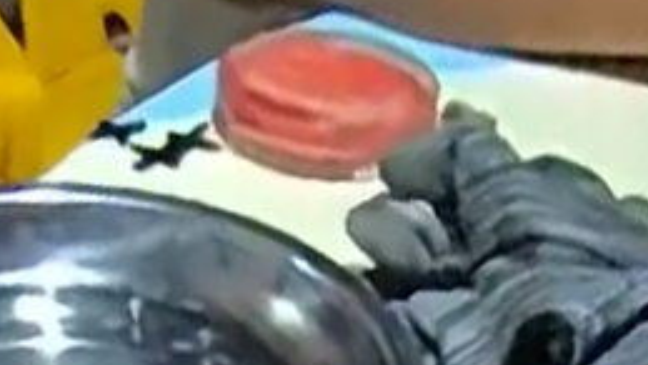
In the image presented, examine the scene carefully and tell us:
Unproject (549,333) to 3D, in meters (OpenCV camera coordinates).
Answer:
(0.049, 0.033, 0.367)

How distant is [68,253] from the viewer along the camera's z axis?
1.603 feet

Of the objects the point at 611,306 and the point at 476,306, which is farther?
the point at 476,306

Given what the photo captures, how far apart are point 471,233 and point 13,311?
0.440 feet

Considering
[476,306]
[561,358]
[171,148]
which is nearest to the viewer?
[561,358]

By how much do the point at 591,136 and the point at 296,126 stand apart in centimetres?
10.6

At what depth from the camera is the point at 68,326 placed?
0.487 m

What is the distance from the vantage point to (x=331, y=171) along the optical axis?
0.595 m

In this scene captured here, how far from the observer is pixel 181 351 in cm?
47.8

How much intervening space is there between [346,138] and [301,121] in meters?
0.017

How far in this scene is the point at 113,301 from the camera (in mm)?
489

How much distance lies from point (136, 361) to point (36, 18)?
44.01 inches

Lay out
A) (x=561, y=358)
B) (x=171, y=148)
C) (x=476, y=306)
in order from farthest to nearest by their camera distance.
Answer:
1. (x=171, y=148)
2. (x=476, y=306)
3. (x=561, y=358)

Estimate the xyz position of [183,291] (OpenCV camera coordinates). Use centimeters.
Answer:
(-3.9, 3.1, 47.1)

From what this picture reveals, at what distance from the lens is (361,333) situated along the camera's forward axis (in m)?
0.434

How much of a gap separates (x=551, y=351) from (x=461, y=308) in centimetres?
8.7

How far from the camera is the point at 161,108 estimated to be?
624mm

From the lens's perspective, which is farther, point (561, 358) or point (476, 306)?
point (476, 306)

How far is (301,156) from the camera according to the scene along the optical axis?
597 mm

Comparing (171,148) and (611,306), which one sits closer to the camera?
(611,306)

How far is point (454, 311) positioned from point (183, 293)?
0.252 feet

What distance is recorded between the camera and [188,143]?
23.69 inches

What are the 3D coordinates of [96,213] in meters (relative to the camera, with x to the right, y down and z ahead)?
(-0.067, 0.009, 0.494)
